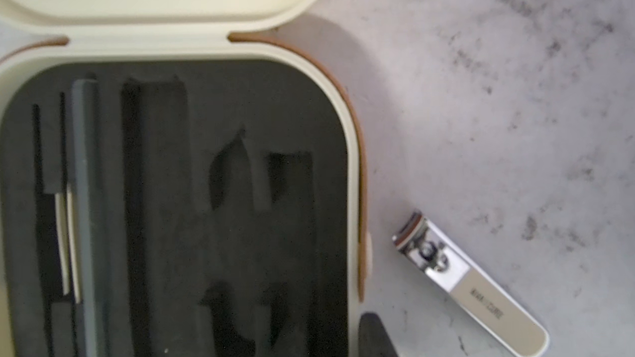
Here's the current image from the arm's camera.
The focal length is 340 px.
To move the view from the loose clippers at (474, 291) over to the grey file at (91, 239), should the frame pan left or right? left
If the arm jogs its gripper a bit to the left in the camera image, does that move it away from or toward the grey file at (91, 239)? toward
